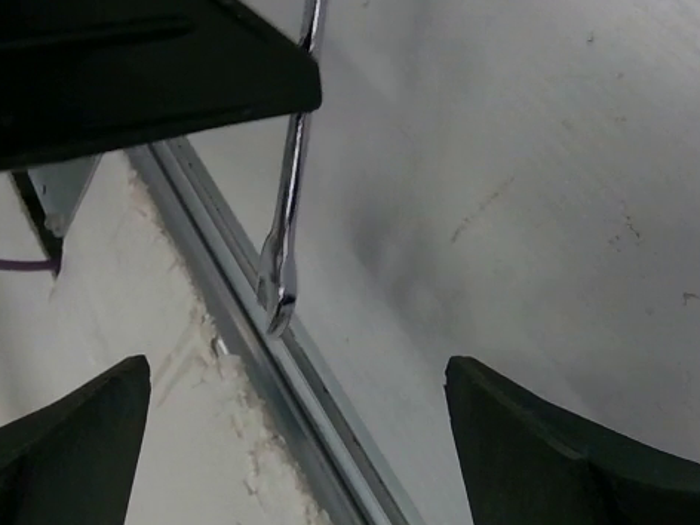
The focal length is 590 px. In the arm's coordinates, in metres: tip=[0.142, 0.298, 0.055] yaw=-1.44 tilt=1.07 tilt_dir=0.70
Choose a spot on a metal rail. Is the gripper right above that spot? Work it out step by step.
Metal rail: pixel (325, 424)
Where the gripper would land: (435, 345)
Gap right in the image ~ -0.052 m
Gap up in the image ~ -0.037 m
Image right, in the arm's axes = (cos(yaw), sin(yaw)) = (cos(-1.44), sin(-1.44)) = (0.130, -0.991)
Image up, in the arm's axes = (-sin(yaw), cos(yaw)) = (0.991, 0.130)
Move = gap right * image right + gap up * image up = -0.052 * (0.130, -0.991) + (-0.037) * (0.991, 0.130) = (-0.043, 0.047) m
Goal = tip + move = (0.142, 0.298) + (-0.043, 0.047) = (0.099, 0.345) m
Length of the move = sqrt((-0.043)**2 + 0.047**2) = 0.064 m
Lined up (within 0.02 m)? 0.064 >= 0.02, so no
